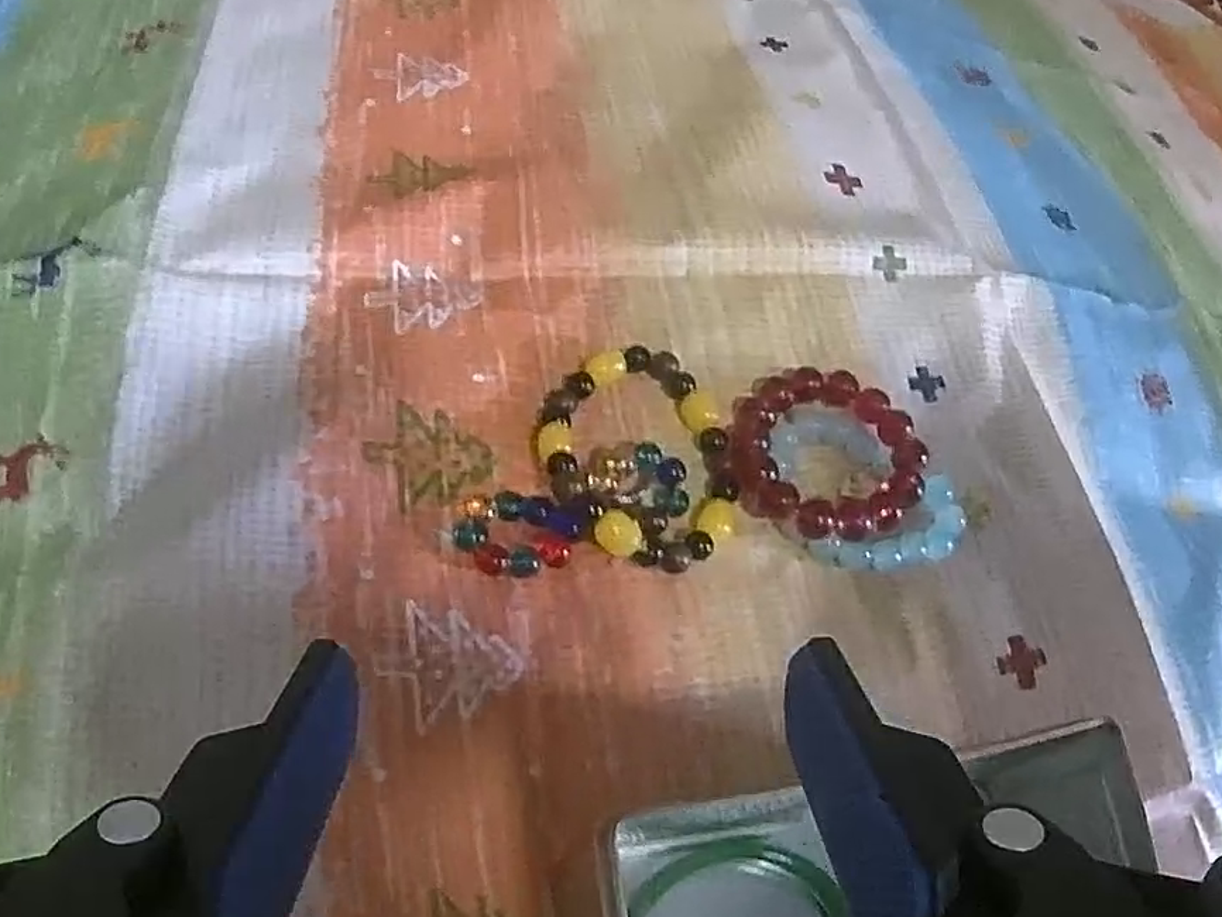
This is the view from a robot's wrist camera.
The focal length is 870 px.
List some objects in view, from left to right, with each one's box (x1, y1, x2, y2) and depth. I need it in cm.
multicolored bead bracelet: [452, 344, 739, 577]; 27.3 cm
red bead bracelet: [730, 365, 928, 542]; 27.2 cm
multicolored bead bracelet: [732, 367, 965, 571]; 28.4 cm
light blue bead bracelet: [768, 405, 967, 573]; 28.2 cm

